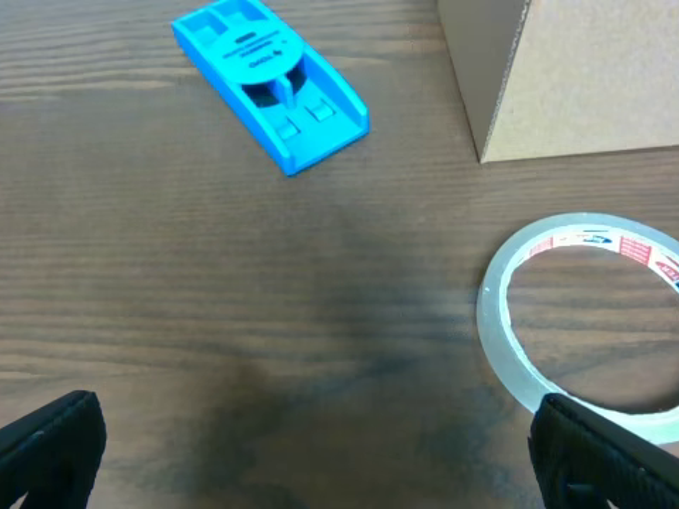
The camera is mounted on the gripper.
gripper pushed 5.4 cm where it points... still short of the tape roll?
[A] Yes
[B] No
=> A
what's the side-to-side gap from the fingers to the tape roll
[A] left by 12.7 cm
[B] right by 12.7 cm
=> B
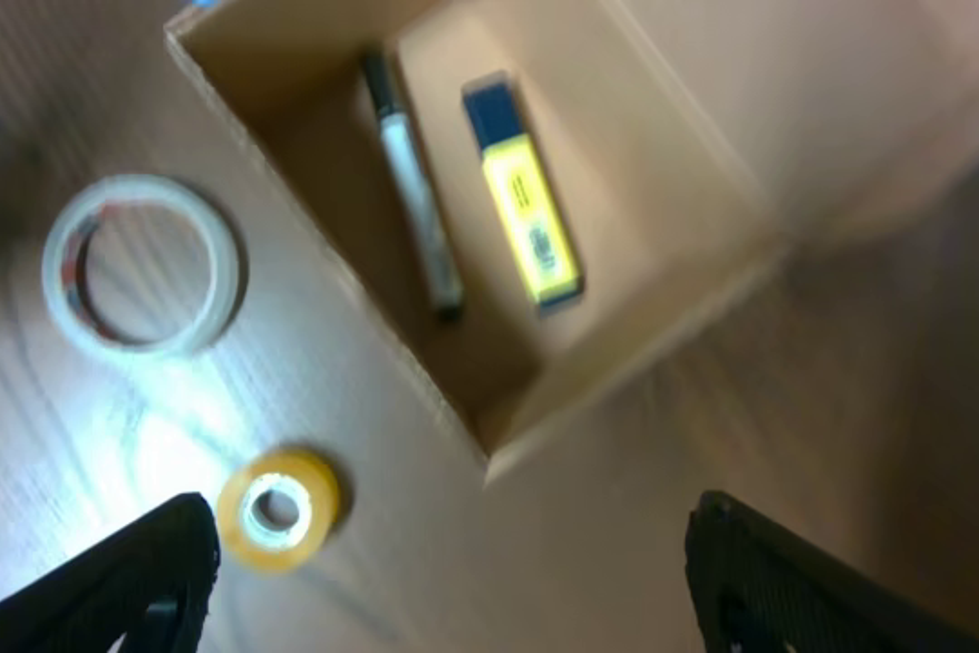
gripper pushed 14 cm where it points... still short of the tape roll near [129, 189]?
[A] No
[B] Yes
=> B
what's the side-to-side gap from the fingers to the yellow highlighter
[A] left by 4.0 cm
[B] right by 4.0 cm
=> B
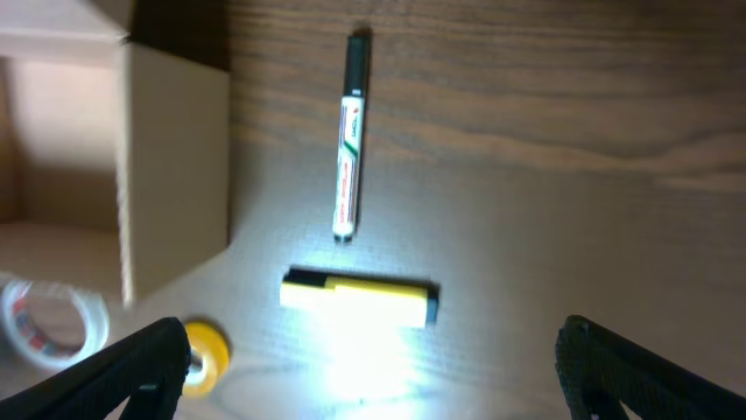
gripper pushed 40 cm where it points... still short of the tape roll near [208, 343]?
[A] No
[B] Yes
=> A
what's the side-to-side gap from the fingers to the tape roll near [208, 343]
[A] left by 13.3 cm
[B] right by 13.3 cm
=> A
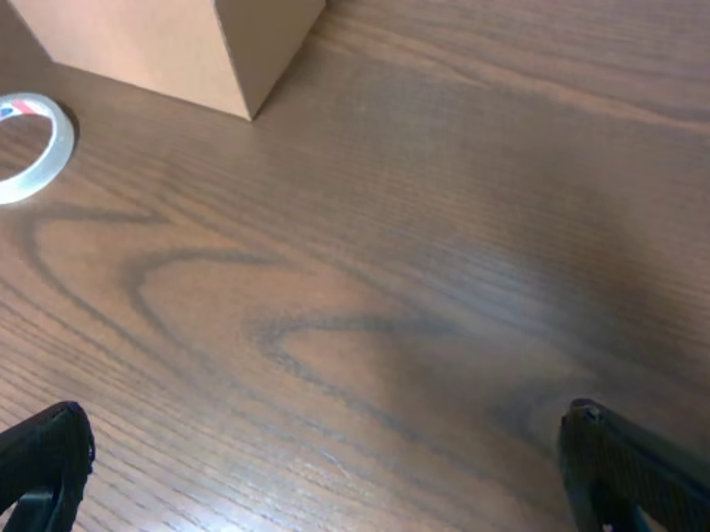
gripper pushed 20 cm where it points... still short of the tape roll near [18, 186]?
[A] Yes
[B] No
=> A
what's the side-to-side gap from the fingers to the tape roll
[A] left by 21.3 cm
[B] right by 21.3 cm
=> A
